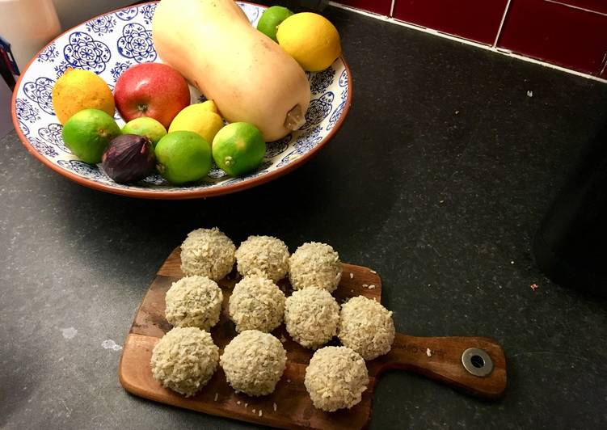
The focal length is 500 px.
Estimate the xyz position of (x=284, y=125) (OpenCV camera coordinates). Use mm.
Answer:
(-28, -131, 727)

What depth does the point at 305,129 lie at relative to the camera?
0.76 meters

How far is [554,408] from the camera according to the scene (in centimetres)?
54

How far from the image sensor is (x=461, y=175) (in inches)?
31.3

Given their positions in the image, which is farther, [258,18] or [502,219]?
[258,18]

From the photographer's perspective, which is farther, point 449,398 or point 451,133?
point 451,133

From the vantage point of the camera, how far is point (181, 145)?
64 cm

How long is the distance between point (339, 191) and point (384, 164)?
10 cm

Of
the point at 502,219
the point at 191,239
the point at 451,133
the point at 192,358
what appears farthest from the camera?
the point at 451,133

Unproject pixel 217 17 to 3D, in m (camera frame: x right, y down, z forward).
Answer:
(-0.13, -0.30, 0.76)

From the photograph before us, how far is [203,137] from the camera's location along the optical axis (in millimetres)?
696

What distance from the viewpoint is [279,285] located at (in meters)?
0.62

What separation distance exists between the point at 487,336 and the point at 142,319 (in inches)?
16.1

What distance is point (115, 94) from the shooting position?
77 centimetres

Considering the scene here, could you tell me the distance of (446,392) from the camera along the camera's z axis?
551 millimetres

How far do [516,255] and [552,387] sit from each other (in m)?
0.19

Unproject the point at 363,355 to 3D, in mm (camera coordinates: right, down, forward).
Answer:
(65, 152, 540)

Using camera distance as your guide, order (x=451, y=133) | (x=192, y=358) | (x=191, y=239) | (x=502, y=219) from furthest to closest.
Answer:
(x=451, y=133) → (x=502, y=219) → (x=191, y=239) → (x=192, y=358)

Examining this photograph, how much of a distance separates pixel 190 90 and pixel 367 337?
530 mm

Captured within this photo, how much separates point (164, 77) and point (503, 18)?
662 mm

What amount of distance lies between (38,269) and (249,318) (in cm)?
31

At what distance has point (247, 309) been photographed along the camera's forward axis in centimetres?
54

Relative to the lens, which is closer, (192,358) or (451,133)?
(192,358)
